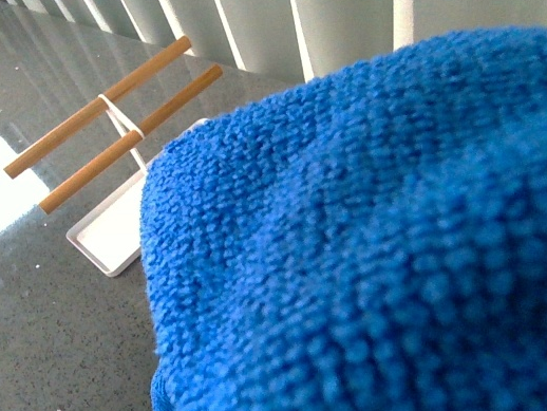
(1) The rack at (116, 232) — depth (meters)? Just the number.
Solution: 0.494
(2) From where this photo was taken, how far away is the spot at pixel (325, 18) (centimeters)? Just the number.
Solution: 53.9
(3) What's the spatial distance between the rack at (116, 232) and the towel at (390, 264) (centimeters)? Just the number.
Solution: 47.9
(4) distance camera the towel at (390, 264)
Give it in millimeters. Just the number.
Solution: 62
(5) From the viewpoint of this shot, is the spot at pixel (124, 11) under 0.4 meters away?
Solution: no
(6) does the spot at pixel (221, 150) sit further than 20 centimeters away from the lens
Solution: no
